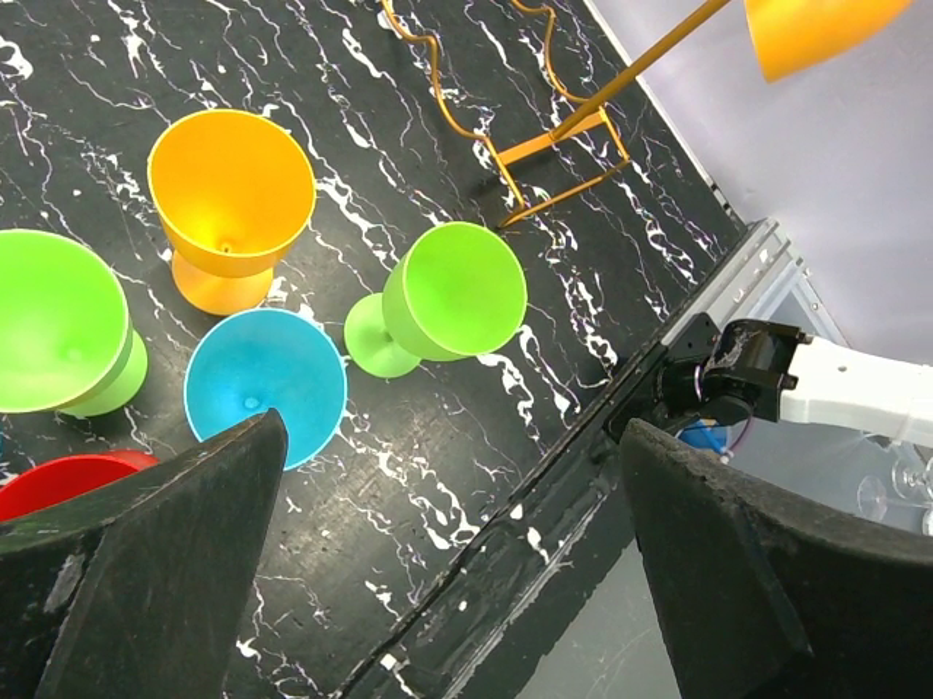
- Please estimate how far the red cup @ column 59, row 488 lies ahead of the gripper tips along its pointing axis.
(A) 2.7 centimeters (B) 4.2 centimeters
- (B)
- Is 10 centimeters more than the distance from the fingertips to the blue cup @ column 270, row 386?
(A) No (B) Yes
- (A)
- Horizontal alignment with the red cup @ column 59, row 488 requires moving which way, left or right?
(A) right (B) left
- (B)
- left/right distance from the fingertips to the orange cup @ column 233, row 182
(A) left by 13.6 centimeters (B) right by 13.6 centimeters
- (A)
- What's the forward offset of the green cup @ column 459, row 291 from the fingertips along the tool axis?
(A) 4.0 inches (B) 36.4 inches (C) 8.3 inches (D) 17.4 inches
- (C)
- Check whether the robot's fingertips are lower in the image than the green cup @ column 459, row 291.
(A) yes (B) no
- (A)
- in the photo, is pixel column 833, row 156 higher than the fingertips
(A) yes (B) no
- (A)
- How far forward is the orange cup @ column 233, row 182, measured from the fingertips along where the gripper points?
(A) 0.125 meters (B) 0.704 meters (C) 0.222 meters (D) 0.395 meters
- (C)
